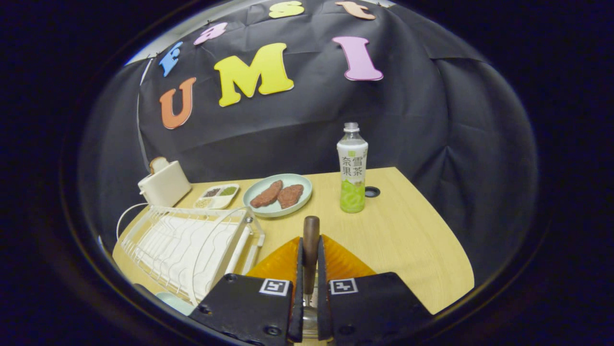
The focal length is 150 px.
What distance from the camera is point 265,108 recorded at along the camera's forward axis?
0.523 metres

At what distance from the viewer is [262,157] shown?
0.613 meters

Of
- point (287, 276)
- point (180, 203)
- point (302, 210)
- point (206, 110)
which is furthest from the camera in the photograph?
point (206, 110)

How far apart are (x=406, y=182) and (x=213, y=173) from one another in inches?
32.14

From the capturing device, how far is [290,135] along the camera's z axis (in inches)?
22.45

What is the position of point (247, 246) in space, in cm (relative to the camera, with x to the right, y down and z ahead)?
(-12.8, 15.9, 26.1)

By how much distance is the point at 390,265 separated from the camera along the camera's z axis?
189 mm

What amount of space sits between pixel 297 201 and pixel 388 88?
23.06 inches

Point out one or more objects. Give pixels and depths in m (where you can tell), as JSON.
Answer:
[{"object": "orange ribbed plate", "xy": [343, 263], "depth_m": 0.093}, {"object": "cream toaster", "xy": [163, 187]}, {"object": "small divided dish", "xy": [218, 195], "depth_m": 0.458}, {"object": "white wire dish rack", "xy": [187, 245]}, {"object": "wooden table", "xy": [408, 240], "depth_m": 0.229}, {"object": "pale green plate", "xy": [278, 194], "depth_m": 0.409}]

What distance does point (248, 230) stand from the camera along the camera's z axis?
0.293m

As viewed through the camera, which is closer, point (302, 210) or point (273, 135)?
point (302, 210)

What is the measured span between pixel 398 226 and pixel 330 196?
0.662 ft

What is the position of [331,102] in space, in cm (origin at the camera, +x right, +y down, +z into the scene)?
(7.3, -31.5, 50.5)

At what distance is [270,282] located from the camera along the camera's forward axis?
0.205 feet

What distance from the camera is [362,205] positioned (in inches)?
12.84

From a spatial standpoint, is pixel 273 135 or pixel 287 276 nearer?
pixel 287 276

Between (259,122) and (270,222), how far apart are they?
1.435ft

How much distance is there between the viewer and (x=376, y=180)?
0.461 meters
